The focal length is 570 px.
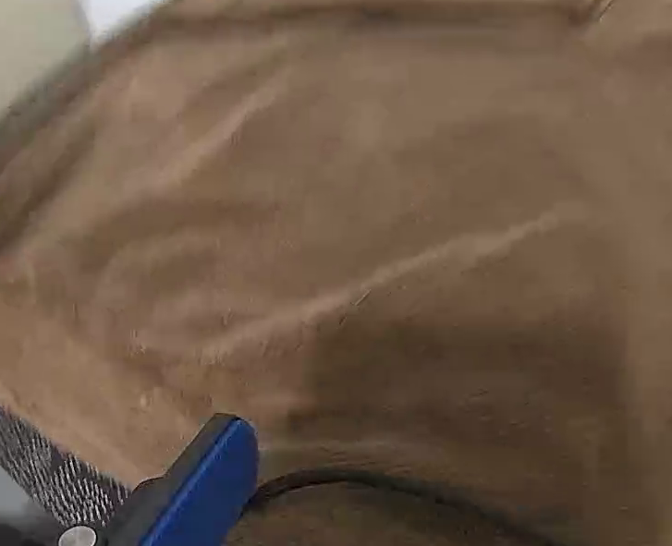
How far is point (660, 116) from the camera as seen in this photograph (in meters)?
0.21

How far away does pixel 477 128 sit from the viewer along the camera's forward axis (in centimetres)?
22.6

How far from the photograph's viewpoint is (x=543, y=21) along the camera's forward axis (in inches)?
10.81

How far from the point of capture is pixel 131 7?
3.221ft

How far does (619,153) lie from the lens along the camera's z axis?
0.664 ft

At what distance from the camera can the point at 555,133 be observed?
0.711 ft

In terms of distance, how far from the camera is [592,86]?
0.23m

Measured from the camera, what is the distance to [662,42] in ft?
0.80
